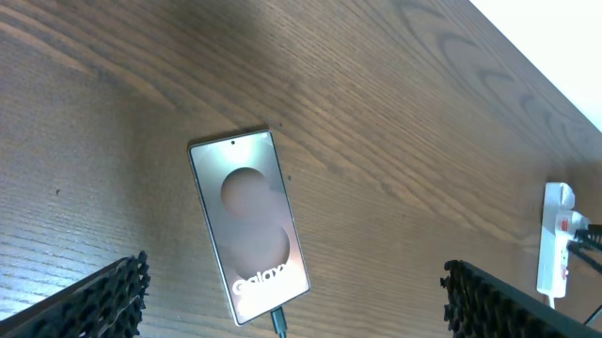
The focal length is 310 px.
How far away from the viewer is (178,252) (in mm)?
250

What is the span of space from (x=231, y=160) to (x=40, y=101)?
0.139 metres

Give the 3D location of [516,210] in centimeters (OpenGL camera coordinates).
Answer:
(37.0, -7.1, -52.5)

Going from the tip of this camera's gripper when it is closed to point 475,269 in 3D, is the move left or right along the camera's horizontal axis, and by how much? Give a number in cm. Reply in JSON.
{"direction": "right", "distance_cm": 4.8}

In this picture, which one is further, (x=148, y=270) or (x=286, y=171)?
(x=286, y=171)

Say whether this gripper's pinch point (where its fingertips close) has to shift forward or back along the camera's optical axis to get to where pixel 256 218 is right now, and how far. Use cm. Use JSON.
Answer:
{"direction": "forward", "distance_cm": 18.0}

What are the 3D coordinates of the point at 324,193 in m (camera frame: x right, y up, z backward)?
(0.022, -0.026, -0.325)

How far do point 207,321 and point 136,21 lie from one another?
0.255 m

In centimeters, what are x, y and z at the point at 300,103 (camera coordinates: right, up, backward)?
(-0.3, 6.8, -31.7)

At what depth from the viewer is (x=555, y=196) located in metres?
0.559

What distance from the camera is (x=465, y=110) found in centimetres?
46.5

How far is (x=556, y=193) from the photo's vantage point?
1.836 ft

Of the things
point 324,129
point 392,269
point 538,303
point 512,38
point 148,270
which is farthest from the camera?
point 512,38

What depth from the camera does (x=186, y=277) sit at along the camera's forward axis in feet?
0.828

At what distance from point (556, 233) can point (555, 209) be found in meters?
0.044

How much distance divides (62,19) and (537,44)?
68.8cm

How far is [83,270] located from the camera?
21.8 cm

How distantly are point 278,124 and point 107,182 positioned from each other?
15.4cm

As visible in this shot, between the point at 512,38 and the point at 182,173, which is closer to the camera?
the point at 182,173

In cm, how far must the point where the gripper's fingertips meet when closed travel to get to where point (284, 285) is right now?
20.5

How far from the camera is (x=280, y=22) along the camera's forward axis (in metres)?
0.311

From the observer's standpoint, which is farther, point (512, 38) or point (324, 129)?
point (512, 38)

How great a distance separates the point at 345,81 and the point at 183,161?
0.199 m

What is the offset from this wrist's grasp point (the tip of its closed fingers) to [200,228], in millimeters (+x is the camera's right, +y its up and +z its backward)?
(-86, -17, -165)

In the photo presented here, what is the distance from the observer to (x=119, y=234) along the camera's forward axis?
0.755 ft

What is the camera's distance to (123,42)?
23.8 centimetres

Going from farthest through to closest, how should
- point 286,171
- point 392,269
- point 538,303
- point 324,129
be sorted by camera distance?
point 392,269 → point 324,129 → point 286,171 → point 538,303
